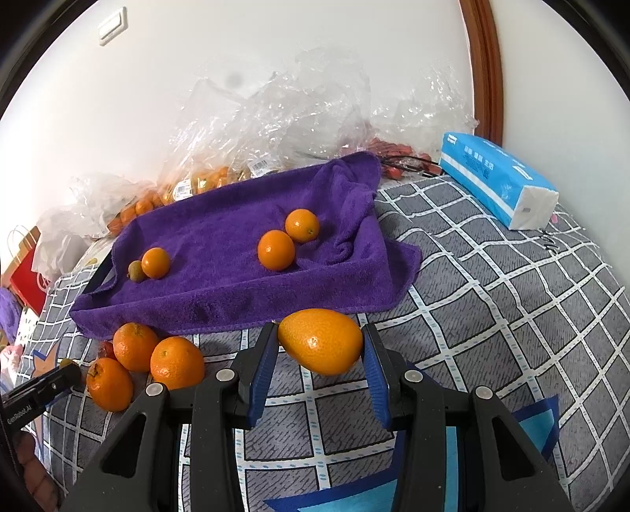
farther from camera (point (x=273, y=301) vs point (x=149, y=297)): Point (x=149, y=297).
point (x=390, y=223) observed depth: 22.4 centimeters.
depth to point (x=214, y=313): 15.7 centimeters.
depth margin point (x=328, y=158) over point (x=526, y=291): 20.4 centimeters.
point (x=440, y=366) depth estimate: 12.0 centimeters.
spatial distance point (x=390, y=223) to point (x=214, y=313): 17.3 centimeters.
